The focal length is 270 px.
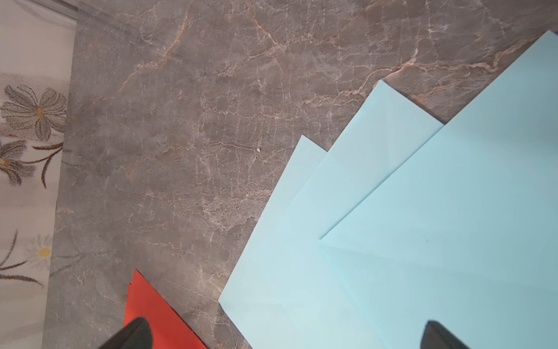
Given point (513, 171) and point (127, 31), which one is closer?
point (513, 171)

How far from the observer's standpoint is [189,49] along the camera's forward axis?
0.34 metres

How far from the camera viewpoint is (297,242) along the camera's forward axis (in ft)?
0.78

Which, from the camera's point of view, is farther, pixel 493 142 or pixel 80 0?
pixel 80 0

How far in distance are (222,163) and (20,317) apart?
26.32 inches

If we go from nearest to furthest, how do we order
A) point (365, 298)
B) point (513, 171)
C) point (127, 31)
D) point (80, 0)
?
point (513, 171) → point (365, 298) → point (127, 31) → point (80, 0)

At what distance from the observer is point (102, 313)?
44.2 cm

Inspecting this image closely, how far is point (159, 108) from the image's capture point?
371 millimetres

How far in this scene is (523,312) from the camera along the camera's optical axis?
0.15 metres

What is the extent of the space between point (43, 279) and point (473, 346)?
2.646 ft

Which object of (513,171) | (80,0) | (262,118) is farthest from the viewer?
(80,0)

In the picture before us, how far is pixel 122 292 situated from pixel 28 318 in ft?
1.33

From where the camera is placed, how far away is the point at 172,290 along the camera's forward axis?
338 millimetres

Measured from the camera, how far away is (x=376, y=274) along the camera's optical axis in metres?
0.20

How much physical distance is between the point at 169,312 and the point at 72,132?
41.6 cm

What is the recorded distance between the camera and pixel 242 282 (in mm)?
272

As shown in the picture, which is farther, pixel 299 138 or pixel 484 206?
pixel 299 138

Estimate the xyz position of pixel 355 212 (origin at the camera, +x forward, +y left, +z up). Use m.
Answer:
(0.209, -0.060, -0.028)

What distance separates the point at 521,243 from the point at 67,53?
770 mm

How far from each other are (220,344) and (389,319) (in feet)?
0.61

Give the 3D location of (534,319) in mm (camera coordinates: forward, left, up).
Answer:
(148, -145, -77)

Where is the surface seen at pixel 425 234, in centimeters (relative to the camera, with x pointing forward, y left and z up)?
(18.2, -10.0, -3.8)

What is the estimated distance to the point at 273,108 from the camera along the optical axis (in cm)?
26.0
